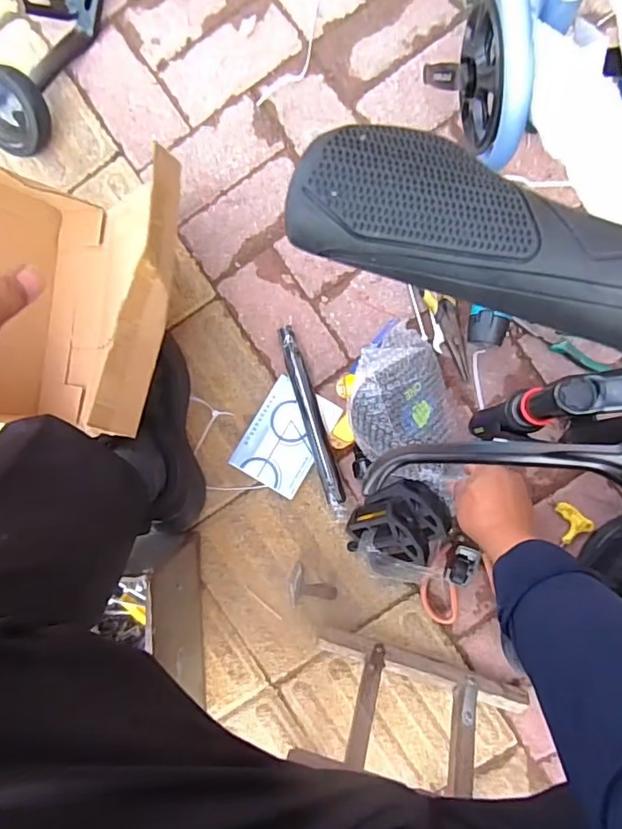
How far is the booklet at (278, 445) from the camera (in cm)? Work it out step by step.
Opposite edges: (318, 395), (264, 487)
True size ≈ 14.8 cm
Size in the image = √((318 − 264)² + (487 − 395)²) = 107 px
Focal length ≈ 530 px
Distance = focal length × true size / size in the image = 530 × 14.8 / 107 = 73.3 cm
